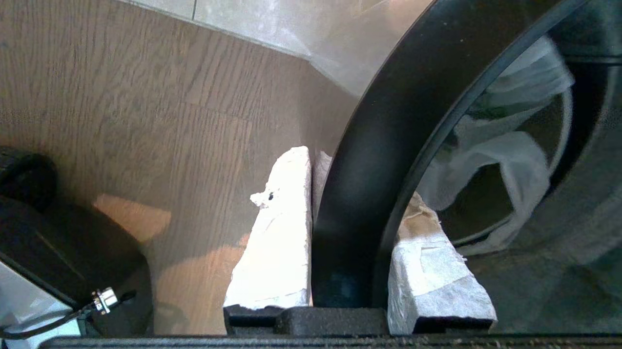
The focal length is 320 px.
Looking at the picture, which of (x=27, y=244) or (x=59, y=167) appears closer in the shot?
(x=27, y=244)

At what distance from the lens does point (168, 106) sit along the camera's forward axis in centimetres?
56.5

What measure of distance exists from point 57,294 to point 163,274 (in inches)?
11.33

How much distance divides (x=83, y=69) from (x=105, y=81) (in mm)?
39

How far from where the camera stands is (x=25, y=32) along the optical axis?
52.4cm

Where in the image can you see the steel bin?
[369,160]

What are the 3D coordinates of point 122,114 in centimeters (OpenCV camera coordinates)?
(-34.1, -10.8, 57.1)

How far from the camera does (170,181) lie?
24.32 inches

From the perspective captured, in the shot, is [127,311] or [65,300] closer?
[65,300]

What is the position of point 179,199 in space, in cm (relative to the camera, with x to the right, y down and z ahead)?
(-26.5, 5.1, 63.5)

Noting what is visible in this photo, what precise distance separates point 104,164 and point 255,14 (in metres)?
0.400

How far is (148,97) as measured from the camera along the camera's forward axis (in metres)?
0.559

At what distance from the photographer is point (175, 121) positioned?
0.575 meters

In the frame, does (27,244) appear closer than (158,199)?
Yes

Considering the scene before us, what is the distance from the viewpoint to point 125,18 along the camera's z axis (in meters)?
0.515

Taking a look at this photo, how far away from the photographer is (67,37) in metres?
0.526

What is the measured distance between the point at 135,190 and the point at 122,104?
169 mm

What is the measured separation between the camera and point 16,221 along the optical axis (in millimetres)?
433
